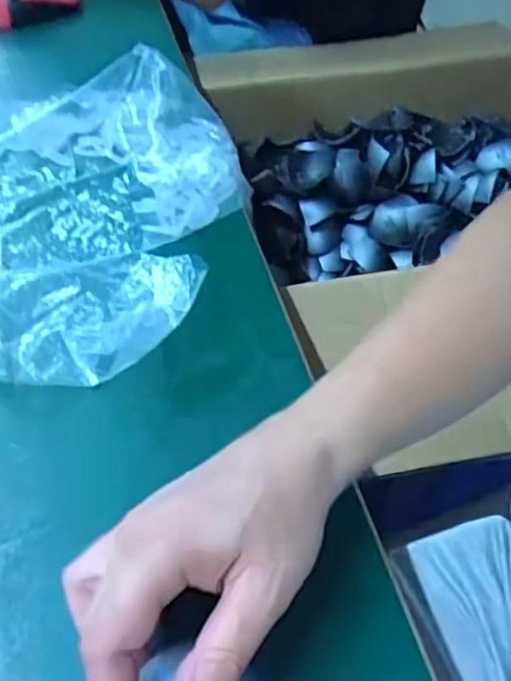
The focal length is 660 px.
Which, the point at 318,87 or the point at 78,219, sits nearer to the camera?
the point at 78,219

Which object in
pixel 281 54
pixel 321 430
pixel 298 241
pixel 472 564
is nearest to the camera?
pixel 321 430

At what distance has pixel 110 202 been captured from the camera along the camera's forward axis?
566mm

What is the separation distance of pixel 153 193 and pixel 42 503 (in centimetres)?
28.3

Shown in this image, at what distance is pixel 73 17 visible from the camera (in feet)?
2.79

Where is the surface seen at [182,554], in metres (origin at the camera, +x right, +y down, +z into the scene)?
(-0.029, 0.086, 0.261)

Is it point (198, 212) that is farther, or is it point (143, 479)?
point (198, 212)

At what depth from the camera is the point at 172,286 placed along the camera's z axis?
1.532 ft

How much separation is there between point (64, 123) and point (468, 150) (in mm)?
486

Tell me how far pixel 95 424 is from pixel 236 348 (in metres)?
0.11

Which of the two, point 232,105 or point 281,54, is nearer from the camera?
point 232,105

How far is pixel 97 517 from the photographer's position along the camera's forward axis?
0.36 metres

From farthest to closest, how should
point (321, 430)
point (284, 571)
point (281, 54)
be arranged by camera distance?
point (281, 54) → point (321, 430) → point (284, 571)

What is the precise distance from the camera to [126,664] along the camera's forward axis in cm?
24.4

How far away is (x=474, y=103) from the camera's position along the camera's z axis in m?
0.89

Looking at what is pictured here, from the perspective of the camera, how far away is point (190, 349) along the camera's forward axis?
435 millimetres

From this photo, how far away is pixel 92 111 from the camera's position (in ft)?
2.18

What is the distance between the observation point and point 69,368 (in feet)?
1.42

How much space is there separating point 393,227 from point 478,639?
51.0 cm

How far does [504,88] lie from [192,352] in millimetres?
658

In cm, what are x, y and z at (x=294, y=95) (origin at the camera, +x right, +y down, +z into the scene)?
(5.0, -31.0, 87.1)

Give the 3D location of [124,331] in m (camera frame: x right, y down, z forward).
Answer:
(-0.085, -0.005, 0.435)

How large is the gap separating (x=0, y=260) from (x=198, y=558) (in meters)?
0.32
